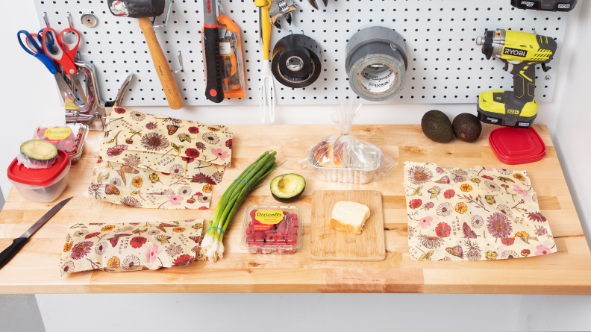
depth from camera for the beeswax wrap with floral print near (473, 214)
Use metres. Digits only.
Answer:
1.17
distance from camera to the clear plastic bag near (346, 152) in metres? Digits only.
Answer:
1.27
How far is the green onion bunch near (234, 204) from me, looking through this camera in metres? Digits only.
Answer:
1.22
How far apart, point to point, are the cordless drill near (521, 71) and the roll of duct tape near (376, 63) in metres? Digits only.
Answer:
0.30
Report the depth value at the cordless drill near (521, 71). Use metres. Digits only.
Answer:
1.25
